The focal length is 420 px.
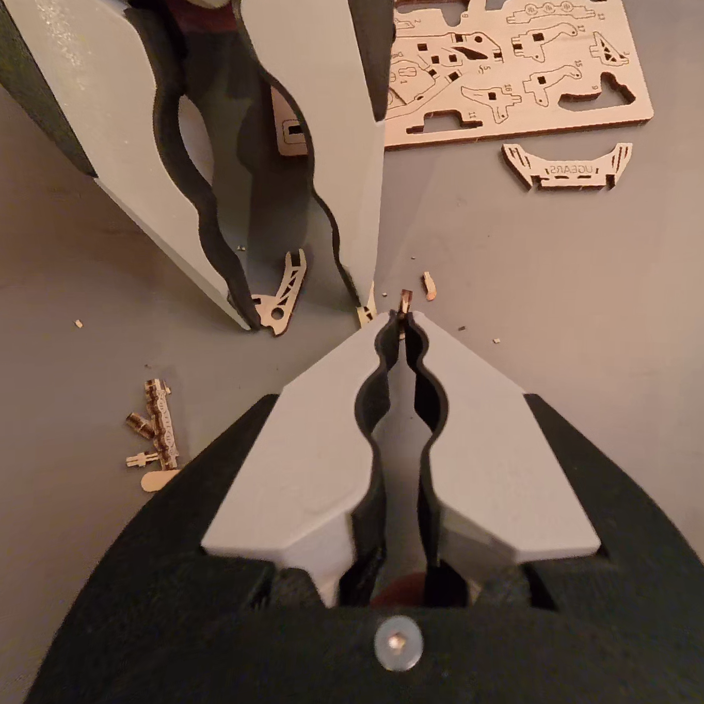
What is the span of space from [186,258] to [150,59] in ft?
0.165

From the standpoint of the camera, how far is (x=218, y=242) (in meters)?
0.144

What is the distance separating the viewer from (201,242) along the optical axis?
0.132 m

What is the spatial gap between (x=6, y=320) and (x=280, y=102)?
13.6 centimetres

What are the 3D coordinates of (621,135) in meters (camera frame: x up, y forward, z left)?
(0.098, 0.174, -0.122)

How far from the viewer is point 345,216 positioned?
0.129 metres

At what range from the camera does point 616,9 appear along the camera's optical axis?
0.181m

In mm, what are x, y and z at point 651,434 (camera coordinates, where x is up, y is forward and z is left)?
(-32, 149, -119)

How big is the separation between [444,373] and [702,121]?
0.630 feet

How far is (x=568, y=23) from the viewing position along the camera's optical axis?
0.181 meters

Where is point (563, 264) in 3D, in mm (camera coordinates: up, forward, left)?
(37, 165, -90)

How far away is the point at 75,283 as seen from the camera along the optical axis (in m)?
0.175

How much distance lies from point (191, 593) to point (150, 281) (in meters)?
0.139

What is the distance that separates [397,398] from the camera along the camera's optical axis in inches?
6.25

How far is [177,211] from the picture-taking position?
0.126 m

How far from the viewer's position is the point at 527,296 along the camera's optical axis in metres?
0.163
